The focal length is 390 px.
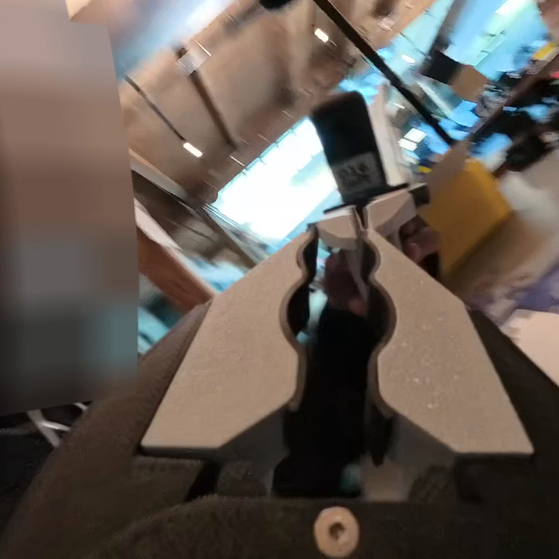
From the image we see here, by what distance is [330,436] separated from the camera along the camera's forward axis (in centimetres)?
38.7

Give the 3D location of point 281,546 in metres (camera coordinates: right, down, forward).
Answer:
(0.001, 0.033, 0.050)

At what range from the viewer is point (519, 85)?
2.17 meters

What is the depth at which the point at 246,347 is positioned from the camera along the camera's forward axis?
0.09 m

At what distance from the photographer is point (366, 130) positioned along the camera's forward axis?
11.83 inches

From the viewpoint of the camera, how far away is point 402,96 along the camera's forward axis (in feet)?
5.35

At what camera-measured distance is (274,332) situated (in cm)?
8.9

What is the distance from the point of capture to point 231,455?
67 mm

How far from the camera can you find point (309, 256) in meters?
0.12

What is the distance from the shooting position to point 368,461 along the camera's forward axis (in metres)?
0.34

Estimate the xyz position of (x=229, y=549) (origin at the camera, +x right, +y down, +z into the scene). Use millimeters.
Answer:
(-5, 34, 51)

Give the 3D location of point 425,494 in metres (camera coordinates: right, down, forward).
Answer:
(0.022, 0.032, 0.055)
